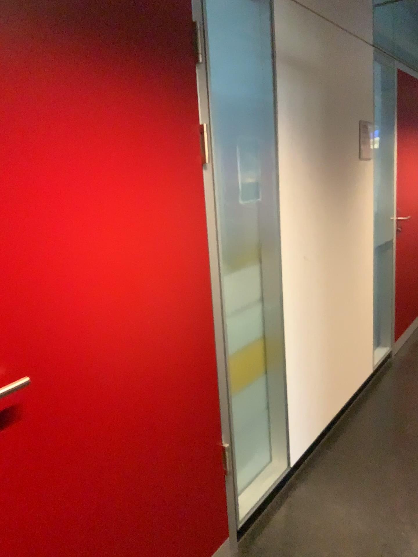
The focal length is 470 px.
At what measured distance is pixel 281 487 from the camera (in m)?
2.20

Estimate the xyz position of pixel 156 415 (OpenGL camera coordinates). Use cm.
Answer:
(-16, -44, -143)

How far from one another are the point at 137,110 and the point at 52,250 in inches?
18.3

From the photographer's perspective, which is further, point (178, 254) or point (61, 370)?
point (178, 254)

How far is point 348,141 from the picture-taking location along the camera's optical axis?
2.59 m

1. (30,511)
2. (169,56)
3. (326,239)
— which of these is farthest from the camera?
(326,239)

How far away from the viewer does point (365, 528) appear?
1.91 metres

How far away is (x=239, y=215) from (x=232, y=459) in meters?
1.02

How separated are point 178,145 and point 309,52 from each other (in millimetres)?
1096

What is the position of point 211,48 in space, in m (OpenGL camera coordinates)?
(0.01, 0.81, -1.69)

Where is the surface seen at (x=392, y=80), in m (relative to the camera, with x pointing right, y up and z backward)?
(1.26, 1.32, -3.21)

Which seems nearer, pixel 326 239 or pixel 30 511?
pixel 30 511

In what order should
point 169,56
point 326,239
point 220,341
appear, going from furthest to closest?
point 326,239, point 220,341, point 169,56

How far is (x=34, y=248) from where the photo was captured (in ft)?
3.46

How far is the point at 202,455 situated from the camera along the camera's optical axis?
5.41ft

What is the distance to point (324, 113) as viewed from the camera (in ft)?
7.60

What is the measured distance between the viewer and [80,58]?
1114 millimetres

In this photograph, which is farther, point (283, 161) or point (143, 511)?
point (283, 161)

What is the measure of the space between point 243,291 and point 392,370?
1.98m

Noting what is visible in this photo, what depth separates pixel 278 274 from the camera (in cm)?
203

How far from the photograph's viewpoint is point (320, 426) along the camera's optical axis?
2.52 metres

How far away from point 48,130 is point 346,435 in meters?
2.28

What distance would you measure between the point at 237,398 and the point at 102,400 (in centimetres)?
87
